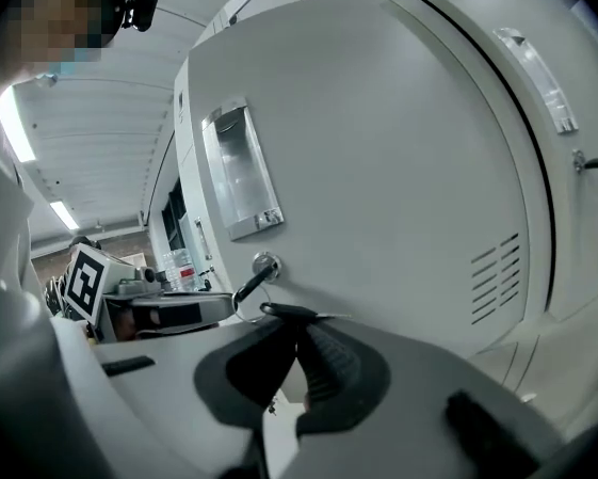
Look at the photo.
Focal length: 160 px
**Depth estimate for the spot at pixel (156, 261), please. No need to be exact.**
The spot at pixel (156, 261) sits about 321 cm away.

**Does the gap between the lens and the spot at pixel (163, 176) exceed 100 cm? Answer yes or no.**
Yes.

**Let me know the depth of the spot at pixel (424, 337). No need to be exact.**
14 cm from the camera.

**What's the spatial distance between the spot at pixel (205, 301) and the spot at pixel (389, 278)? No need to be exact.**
My estimate is 18 cm.

